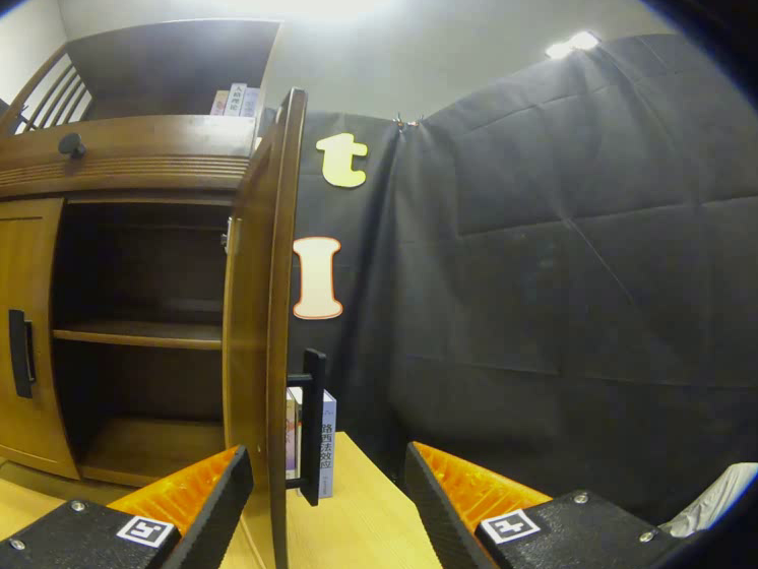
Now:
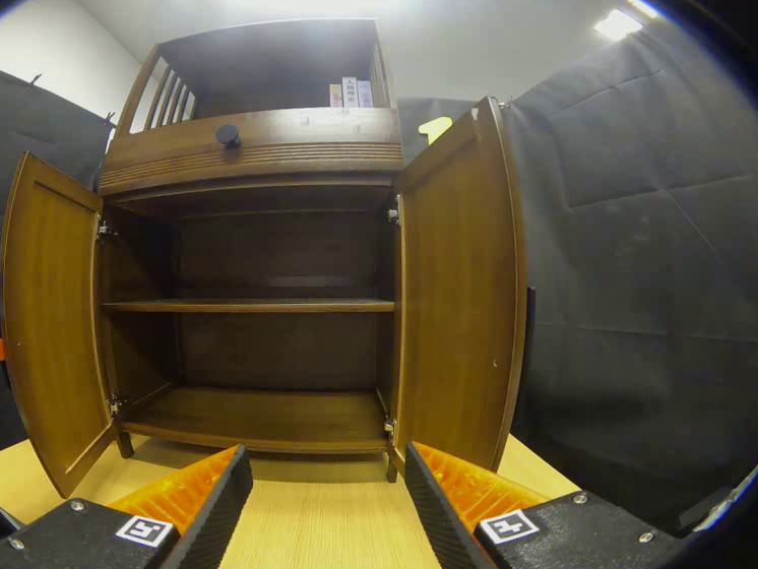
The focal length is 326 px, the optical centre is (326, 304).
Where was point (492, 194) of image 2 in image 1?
[266, 222]
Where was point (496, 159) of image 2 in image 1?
[275, 172]
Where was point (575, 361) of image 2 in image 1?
[455, 397]
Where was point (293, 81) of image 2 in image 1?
[184, 86]
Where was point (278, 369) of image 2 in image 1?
[133, 395]
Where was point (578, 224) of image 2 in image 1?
[467, 252]
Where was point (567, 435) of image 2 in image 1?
hidden
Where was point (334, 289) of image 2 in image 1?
[186, 314]
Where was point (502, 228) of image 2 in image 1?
[265, 271]
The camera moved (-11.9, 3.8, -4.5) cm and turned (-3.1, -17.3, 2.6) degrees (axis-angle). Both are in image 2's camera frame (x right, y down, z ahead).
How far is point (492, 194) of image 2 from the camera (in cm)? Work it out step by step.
In image 1: (266, 222)
Lens distortion: too large to triangulate
Estimated depth: about 23.1 cm
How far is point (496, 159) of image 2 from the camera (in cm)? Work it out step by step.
In image 1: (275, 172)
Lens distortion: too large to triangulate
Estimated depth: about 21.4 cm
